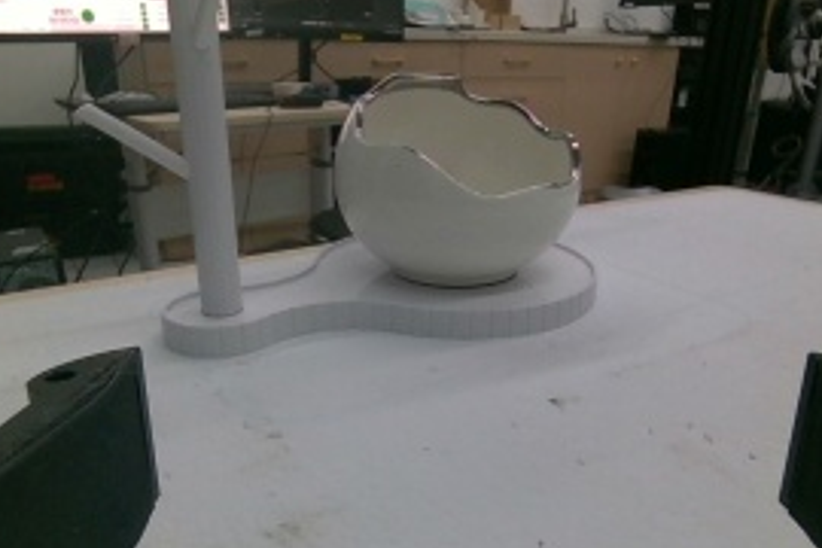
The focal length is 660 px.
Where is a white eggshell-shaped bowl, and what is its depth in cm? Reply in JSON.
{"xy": [452, 214], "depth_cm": 32.1}
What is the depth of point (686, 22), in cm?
331.0
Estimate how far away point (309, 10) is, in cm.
175.2
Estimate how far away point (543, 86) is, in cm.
294.2
